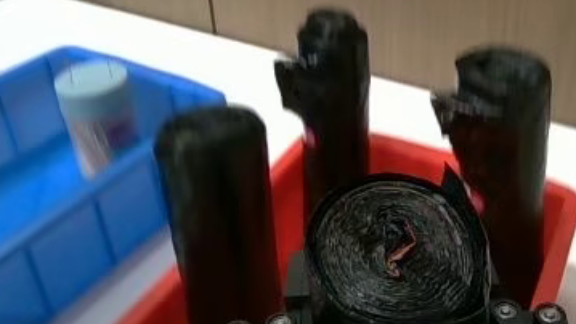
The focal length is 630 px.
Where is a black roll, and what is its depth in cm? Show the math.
Location: (210, 149)
Edge pixels: (175, 255), (273, 236)
Size in the image = sqrt((273 - 175)**2 + (255 - 236)**2) = 100 px
Actual size ~ 4.2 cm
Depth = focal length * actual size / size in the image = 630 * 4.2 / 100 = 26.5 cm
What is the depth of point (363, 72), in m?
0.35
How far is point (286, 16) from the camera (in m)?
0.65
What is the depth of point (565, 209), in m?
0.35
